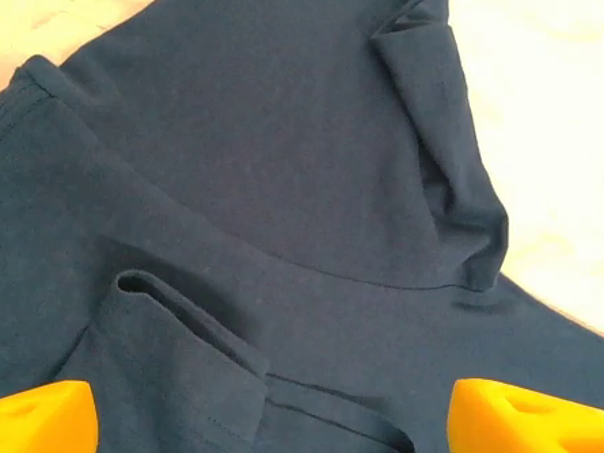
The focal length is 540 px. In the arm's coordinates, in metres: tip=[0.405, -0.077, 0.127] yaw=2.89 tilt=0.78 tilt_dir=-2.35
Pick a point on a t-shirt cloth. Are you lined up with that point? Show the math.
T-shirt cloth: at (228, 219)
Where the gripper would land if lowered straight down: (148, 367)
Error right in the picture ≈ 0.032 m
Error up in the picture ≈ 0.054 m
Picture right, in the arm's axes = (cos(yaw), sin(yaw)) = (cos(2.89), sin(2.89)) = (-0.969, 0.249)
Picture up, in the arm's axes = (-sin(yaw), cos(yaw)) = (-0.249, -0.969)
Move = error right · picture right + error up · picture up = 0.032 · (-0.969, 0.249) + 0.054 · (-0.249, -0.969) = (-0.044, -0.044) m
Goal = tip + move = (0.405, -0.077) + (-0.044, -0.044) = (0.361, -0.121) m
Distance to move = √((-0.044)² + (-0.044)²) = 0.062 m
Lined up (within 0.02 m)? 0.062 ≥ 0.02, so no
